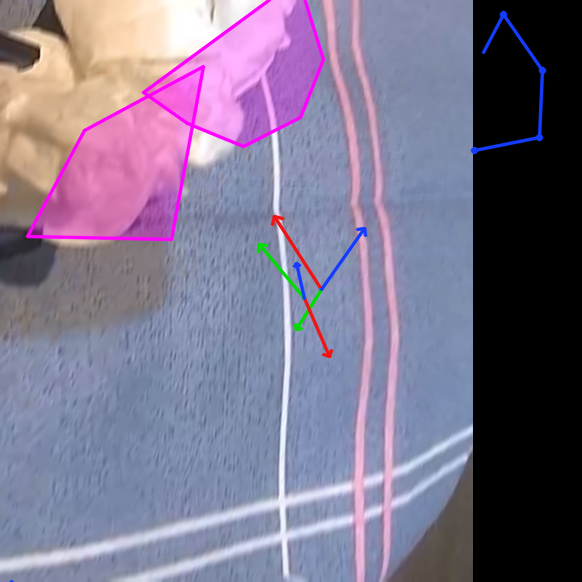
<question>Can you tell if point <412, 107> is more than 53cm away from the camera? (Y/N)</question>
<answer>N</answer>
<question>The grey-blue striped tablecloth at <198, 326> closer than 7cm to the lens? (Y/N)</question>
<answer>N</answer>
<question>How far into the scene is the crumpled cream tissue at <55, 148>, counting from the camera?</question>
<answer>9.7cm</answer>
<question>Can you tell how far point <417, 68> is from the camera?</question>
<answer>22.5cm</answer>
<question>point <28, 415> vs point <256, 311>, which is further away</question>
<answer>point <256, 311></answer>
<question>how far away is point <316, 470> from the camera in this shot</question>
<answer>18.2cm</answer>
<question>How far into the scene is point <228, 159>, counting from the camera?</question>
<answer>16.1cm</answer>
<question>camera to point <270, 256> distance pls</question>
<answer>17.0cm</answer>
